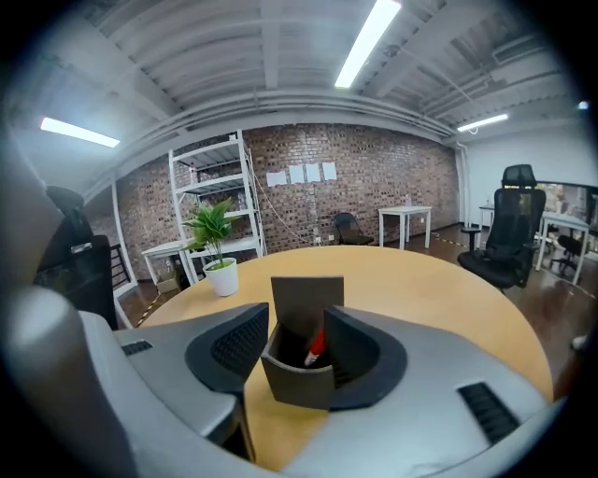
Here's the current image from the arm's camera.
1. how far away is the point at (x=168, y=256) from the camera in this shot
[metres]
It's 2.051 m away.
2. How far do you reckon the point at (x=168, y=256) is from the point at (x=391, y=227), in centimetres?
I get 425.3 cm.
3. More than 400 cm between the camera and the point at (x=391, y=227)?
no
